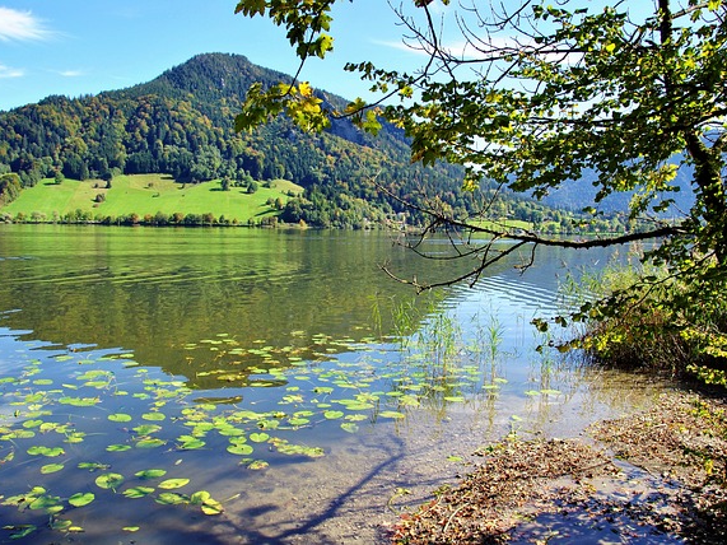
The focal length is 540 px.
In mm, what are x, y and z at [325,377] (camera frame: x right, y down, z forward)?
(-967, 2664, 13798)

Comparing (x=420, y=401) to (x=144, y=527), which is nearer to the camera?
(x=144, y=527)

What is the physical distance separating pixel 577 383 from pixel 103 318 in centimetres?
1765

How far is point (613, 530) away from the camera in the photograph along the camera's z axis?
20.1ft

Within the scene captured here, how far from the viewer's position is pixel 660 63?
4.26 m

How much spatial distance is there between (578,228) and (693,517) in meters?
3.69

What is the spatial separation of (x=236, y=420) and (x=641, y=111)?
8811mm

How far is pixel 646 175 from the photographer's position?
17.8 feet

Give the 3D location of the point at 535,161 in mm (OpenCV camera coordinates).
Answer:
(1589, -1029, 5000)

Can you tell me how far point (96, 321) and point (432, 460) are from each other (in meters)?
16.9

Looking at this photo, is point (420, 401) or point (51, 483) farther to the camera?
point (420, 401)

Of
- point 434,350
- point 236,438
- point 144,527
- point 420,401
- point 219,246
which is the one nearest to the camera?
point 144,527

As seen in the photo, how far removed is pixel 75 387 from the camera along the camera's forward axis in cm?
1252

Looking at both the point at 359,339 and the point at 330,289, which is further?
the point at 330,289

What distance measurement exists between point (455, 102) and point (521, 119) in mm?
661

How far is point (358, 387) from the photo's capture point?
12.9 meters

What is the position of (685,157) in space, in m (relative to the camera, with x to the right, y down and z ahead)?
(3.06, -1.10, 5.12)

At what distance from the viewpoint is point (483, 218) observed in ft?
17.4

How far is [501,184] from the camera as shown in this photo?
5460 mm

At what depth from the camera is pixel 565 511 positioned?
260 inches

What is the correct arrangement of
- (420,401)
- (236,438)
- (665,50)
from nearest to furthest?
(665,50), (236,438), (420,401)

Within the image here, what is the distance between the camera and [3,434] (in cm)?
944

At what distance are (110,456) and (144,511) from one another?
204cm
